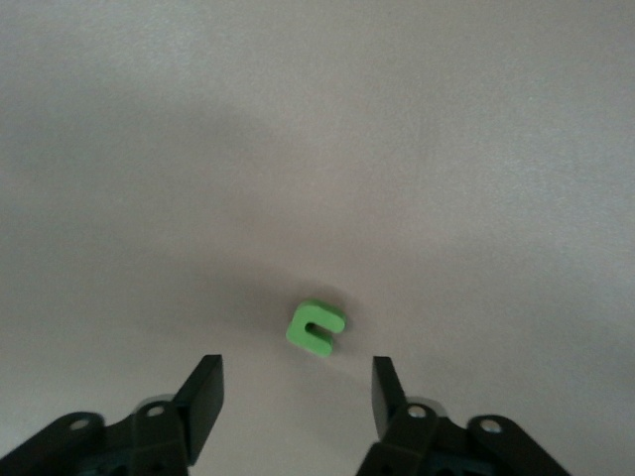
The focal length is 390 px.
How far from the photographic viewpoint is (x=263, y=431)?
0.677 ft

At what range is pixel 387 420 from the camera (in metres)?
0.121

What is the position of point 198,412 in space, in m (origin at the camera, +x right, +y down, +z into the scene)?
(-0.041, 0.057, 0.128)

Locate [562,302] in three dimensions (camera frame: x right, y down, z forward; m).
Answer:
(0.115, 0.029, 0.182)

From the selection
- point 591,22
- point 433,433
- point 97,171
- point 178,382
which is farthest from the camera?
point 178,382

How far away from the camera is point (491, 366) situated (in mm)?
191

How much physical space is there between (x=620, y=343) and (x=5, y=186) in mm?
307

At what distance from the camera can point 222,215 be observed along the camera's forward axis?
18.2cm

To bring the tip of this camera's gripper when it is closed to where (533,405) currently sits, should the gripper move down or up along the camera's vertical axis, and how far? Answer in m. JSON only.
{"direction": "down", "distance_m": 0.021}

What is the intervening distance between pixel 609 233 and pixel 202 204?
0.188 m

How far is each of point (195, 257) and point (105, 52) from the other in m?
0.100

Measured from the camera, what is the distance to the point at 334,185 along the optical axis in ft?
0.577

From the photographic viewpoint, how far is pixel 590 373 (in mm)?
188

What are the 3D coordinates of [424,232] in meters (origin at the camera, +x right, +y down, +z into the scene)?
(0.048, -0.005, 0.178)

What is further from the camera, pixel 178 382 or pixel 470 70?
pixel 178 382

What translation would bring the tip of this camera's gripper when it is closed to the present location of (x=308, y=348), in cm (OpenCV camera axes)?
(0.4, -1.0, 2.4)

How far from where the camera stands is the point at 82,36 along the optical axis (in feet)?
0.552

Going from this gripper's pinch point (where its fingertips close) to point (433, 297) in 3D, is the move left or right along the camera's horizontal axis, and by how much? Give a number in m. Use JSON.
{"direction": "right", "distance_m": 0.064}

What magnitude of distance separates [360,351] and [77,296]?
0.147 meters

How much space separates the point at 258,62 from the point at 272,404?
0.549 feet

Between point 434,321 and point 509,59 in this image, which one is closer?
point 509,59

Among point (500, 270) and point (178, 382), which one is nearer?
point (500, 270)

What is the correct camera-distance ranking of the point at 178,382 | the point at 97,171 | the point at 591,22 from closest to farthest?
1. the point at 591,22
2. the point at 97,171
3. the point at 178,382

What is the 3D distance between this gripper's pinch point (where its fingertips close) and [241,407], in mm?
57

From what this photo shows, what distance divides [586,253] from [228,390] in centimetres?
18.8

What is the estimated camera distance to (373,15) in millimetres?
160

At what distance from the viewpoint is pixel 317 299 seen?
0.617 feet
